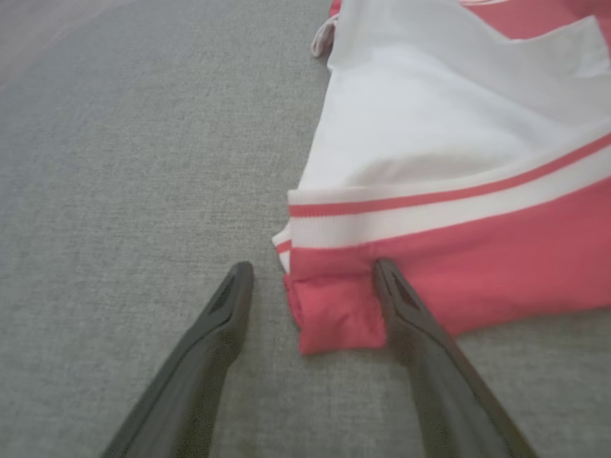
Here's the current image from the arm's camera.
nearer the camera, point x=353, y=421 or point x=187, y=166: Point x=353, y=421.
point x=42, y=269 camera depth: 4 in.
depth at point x=412, y=77: 5 in.
